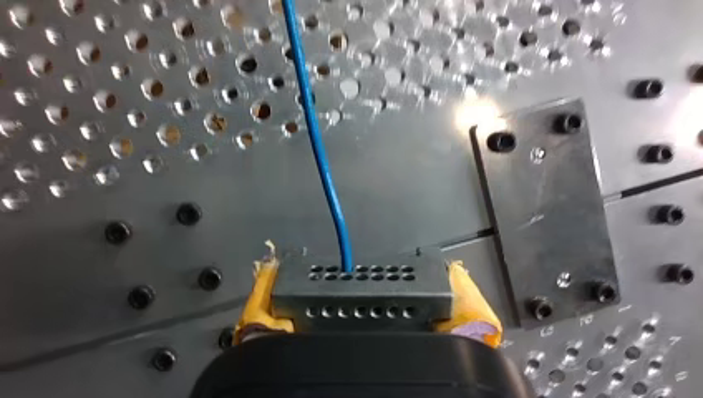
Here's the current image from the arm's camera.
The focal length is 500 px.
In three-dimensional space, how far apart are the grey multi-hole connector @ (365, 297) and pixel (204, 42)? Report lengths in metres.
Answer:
0.146 m
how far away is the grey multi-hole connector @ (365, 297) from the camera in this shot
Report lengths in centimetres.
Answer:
11.1 cm
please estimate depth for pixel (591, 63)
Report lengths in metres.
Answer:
0.223 m
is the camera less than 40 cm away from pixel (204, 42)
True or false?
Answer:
true
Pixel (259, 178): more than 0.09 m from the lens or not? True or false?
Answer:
true
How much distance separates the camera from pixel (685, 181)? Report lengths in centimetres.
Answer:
23.5 cm
